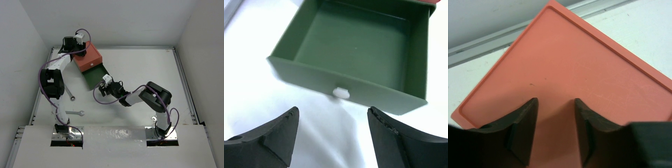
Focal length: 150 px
Query: In this picture, how far from the camera is the spot at pixel 272,90 in m?
Result: 0.218 m
Query: Please tell me whether the spot at pixel 400,98 or the green drawer at 356,44 is farther from the camera.
Result: the green drawer at 356,44
Query: Not the pixel distance, the real one: how far is the green drawer at 356,44 from the spot at pixel 240,37 in m?
Result: 0.204 m
Query: By how much does the camera's distance to the spot at pixel 240,37 exceed its distance to the spot at pixel 242,99 in m?
Result: 0.049 m
Query: Is the spot at pixel 402,110 farther from the camera than the spot at pixel 320,5, or is it the other way around?
Result: the spot at pixel 320,5
Query: Can you tell how far the spot at pixel 438,53 is from the camera in m?
Result: 0.270 m
